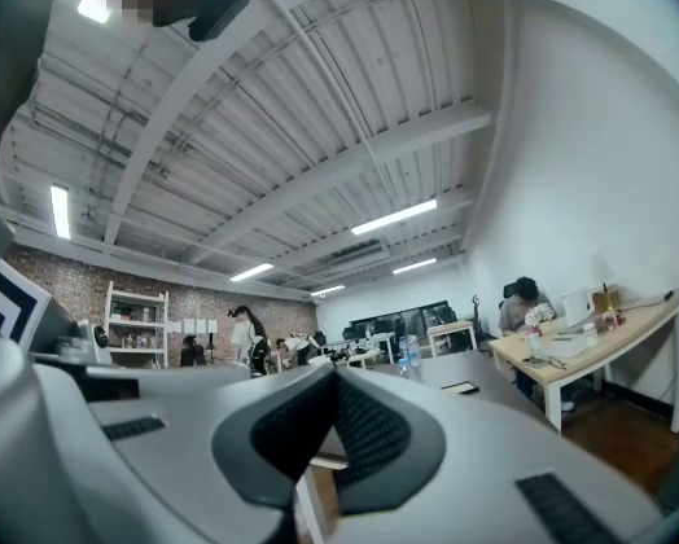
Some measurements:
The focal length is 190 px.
Depth-wise, how much farther is the surface at (369, 216) than the surface at (336, 143)?
5.3 feet
Any idea how far the surface at (280, 293) is from the surface at (336, 143)?
14.7 feet
Could you estimate how far the surface at (341, 191) is from the camera?
9.2 feet
